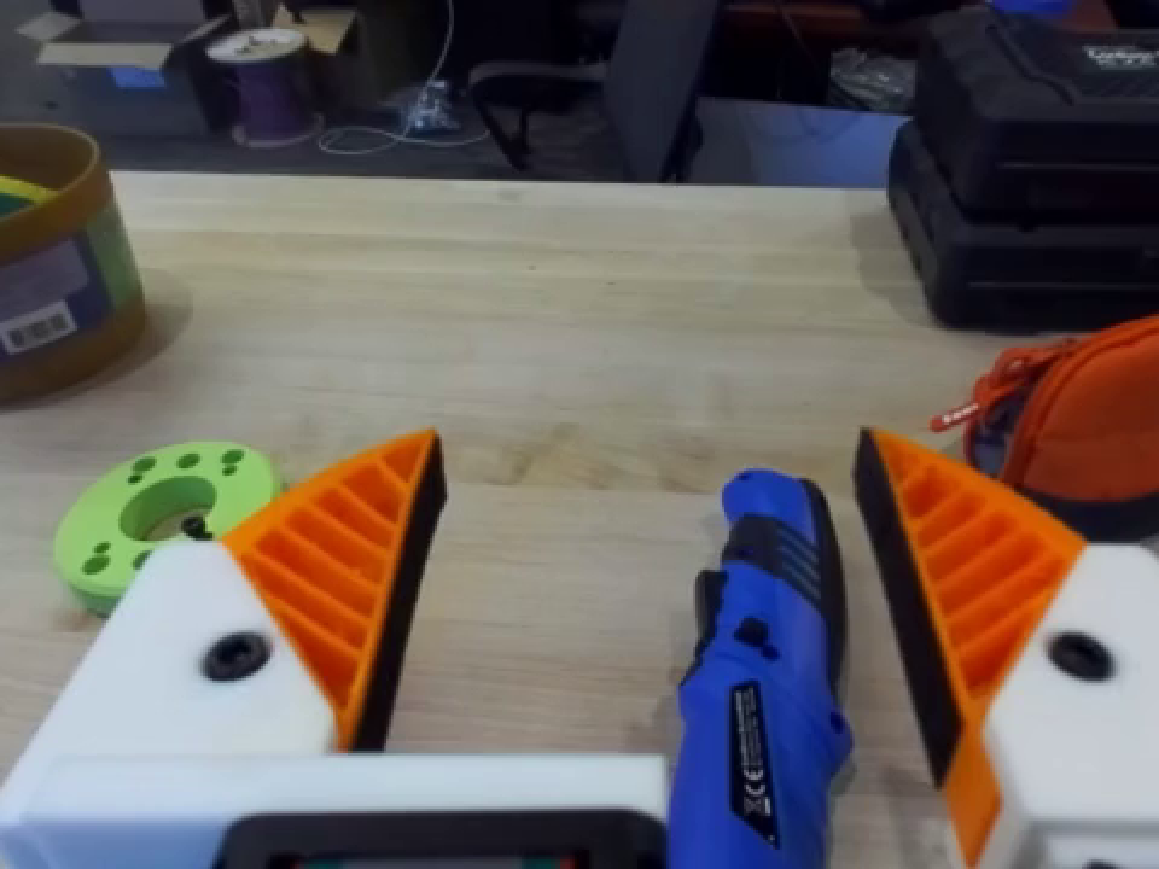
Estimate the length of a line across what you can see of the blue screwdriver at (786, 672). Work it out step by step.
Actual span ≈ 5.0 cm
Edges: (691, 666), (840, 676)
Span in pixels = √((840 − 691)² + (676 − 666)²) = 149 px
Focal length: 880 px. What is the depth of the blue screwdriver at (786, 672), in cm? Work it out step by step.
Depth = focal length × actual span / span in pixels = 880 × 5.0 / 149 = 29.5 cm
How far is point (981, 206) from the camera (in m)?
0.462
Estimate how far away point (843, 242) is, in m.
0.575
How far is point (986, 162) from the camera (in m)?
0.446
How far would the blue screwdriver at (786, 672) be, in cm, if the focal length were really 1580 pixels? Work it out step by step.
Depth = focal length × actual span / span in pixels = 1580 × 5.0 / 149 = 53.0 cm
